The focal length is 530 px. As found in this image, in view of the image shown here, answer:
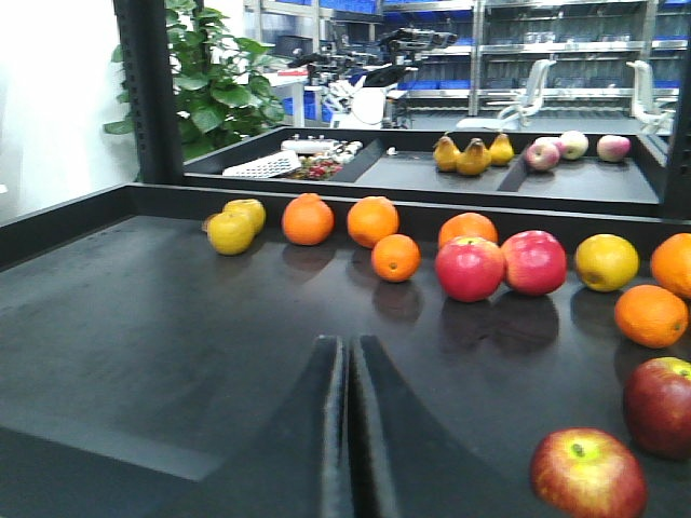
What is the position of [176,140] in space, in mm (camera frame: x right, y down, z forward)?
(-381, -235, 1221)

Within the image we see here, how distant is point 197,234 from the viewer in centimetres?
107.8

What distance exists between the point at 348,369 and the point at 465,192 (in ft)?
3.29

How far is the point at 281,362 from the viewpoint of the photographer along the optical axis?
58.3 cm

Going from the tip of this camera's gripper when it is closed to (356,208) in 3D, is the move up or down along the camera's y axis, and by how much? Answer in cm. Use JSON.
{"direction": "up", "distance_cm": 9.3}

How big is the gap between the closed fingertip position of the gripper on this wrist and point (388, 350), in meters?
0.50

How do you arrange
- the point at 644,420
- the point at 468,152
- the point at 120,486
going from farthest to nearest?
the point at 468,152 > the point at 644,420 > the point at 120,486

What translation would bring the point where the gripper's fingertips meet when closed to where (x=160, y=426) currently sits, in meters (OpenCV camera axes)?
(-0.164, 0.134, 0.360)

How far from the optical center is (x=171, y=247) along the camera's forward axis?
39.70 inches

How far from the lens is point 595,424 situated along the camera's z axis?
517mm

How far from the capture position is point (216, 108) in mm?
2511

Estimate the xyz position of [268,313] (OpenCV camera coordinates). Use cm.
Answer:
(-10.6, 9.9, 75.0)

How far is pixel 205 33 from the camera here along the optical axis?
2.62 metres

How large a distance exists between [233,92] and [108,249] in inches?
65.43

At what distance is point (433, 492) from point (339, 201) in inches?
38.52

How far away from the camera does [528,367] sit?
24.15 inches

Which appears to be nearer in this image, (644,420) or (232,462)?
(232,462)

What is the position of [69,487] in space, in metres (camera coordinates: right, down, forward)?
(-0.223, 0.199, 0.438)

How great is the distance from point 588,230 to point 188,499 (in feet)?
3.12

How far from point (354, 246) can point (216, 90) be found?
5.864 ft

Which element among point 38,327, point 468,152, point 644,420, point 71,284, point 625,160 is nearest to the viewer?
point 644,420

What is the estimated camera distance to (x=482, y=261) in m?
0.73

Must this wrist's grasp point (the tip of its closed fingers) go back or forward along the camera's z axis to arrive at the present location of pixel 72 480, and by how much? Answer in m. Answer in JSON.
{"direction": "forward", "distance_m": 0.312}

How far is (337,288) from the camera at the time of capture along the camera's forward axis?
82.1 centimetres

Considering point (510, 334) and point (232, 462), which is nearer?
point (232, 462)

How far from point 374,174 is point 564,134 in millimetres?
580

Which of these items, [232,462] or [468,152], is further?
[468,152]
